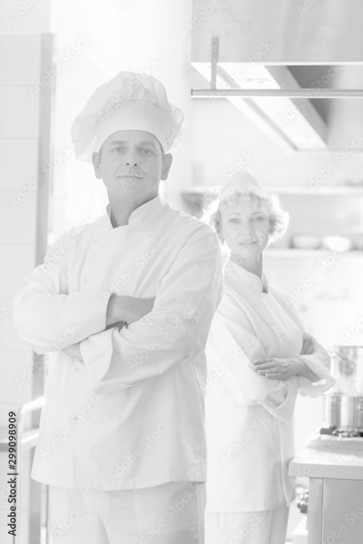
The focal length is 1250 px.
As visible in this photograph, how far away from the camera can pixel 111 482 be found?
2.74m

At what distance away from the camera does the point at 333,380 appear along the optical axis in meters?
4.31

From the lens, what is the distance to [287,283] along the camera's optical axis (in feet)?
31.2

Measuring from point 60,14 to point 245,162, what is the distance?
474cm

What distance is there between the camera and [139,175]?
3.04 m

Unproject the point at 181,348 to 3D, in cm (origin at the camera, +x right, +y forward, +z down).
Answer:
(0, 278, 17)

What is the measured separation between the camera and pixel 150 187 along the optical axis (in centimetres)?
311

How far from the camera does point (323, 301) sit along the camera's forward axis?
9353 mm

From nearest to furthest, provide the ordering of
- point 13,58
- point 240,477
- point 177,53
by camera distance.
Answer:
point 240,477, point 13,58, point 177,53

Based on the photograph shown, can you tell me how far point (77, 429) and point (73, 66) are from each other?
2.78 meters

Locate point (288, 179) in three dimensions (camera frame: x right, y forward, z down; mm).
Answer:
(813, 9544, -703)

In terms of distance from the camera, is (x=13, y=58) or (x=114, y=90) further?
(x=13, y=58)

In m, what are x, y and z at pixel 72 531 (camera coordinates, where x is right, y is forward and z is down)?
(-0.24, 2.80, 0.58)

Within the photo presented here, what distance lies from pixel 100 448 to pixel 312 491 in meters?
0.64

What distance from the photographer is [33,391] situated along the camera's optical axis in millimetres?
4684

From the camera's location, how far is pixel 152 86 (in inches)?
125

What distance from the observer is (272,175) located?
31.4 ft

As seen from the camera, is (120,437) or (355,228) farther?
(355,228)

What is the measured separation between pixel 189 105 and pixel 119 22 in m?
3.08

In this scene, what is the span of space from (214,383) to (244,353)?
16cm

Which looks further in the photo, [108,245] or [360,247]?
[360,247]

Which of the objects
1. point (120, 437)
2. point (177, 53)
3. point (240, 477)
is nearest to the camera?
point (120, 437)

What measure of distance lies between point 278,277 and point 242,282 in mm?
5233
